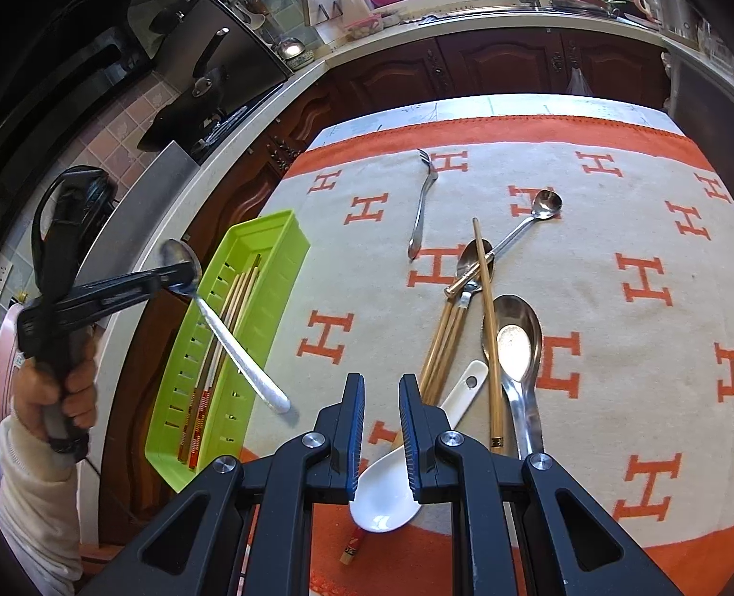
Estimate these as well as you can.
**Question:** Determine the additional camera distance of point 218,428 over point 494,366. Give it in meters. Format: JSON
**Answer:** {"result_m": 0.037}

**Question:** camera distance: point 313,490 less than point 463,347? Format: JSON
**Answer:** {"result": true}

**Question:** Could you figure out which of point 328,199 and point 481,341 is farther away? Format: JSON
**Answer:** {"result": "point 328,199"}

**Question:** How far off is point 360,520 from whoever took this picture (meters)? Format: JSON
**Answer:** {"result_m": 0.129}

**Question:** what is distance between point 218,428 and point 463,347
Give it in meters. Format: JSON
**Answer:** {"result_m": 0.202}

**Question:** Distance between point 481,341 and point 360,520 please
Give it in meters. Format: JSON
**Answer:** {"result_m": 0.136}

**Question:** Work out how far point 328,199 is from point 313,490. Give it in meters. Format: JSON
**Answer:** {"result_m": 0.341}

